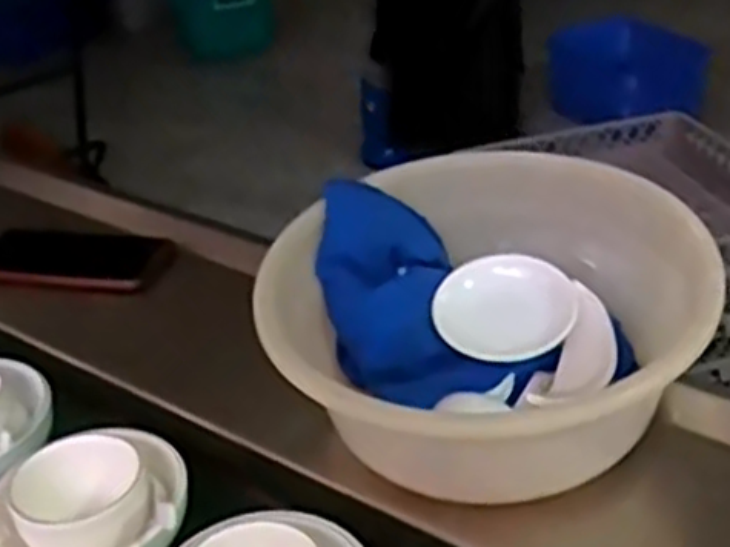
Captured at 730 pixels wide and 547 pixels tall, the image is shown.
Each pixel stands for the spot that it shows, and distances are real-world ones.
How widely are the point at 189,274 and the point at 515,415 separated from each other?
0.40 m

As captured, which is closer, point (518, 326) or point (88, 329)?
point (518, 326)

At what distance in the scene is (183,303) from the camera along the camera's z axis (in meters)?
0.83

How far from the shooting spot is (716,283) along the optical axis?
542 mm

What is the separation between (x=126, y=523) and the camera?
0.56 meters

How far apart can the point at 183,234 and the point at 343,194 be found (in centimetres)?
38.5

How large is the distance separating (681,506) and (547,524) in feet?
0.25

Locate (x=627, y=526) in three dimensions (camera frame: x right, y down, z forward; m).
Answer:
(0.152, 0.146, 0.572)

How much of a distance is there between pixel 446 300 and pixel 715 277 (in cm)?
17.8

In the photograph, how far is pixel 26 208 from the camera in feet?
3.20

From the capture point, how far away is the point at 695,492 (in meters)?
0.57

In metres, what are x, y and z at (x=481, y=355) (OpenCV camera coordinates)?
(0.075, 0.053, 0.638)

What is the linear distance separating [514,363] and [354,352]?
105mm

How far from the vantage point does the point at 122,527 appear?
0.56m

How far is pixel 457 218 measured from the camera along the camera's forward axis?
2.259 ft

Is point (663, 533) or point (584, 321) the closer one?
point (663, 533)

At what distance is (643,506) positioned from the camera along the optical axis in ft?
1.88

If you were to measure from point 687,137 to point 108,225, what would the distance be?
1222 mm

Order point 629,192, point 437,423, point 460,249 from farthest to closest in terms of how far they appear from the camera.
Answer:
point 460,249, point 629,192, point 437,423

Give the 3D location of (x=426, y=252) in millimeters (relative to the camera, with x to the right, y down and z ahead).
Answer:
(42, -14, 677)

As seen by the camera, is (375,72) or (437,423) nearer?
(437,423)

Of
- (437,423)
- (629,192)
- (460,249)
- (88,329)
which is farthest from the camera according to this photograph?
(88,329)

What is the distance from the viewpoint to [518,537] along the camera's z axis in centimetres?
57.7
